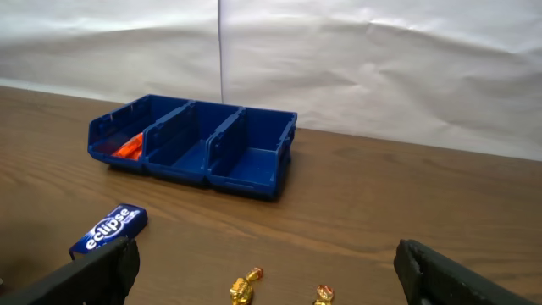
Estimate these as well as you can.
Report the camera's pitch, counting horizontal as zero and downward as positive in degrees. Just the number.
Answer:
29
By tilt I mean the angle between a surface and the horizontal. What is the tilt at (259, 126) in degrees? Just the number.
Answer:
87
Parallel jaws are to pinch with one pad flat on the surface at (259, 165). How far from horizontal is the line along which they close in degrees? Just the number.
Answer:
89
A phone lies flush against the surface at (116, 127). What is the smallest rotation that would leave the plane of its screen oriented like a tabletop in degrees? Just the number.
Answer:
84
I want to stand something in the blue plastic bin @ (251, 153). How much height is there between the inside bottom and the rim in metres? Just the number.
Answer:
0.078
